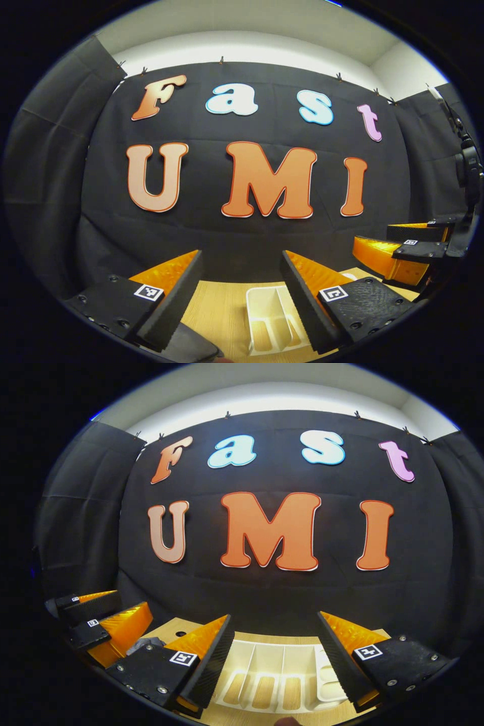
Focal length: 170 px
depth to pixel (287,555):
52.6 centimeters.
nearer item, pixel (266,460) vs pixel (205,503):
Pixel (266,460).
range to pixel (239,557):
58.1 centimeters.
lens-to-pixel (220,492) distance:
59.1 centimeters.
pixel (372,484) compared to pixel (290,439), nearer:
Pixel (372,484).
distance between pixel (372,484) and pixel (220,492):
59.0 centimeters.
